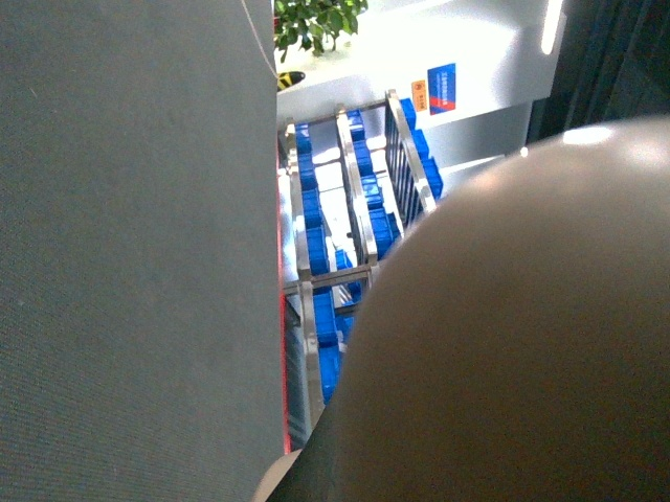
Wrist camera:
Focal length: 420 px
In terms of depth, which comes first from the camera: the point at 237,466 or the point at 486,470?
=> The point at 486,470
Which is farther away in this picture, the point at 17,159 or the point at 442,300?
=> The point at 17,159
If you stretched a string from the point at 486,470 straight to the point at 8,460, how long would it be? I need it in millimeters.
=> 240 mm
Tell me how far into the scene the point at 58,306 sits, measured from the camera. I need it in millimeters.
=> 245 mm
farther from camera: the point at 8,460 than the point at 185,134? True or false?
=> False
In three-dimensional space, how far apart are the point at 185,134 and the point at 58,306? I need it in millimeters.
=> 301 mm
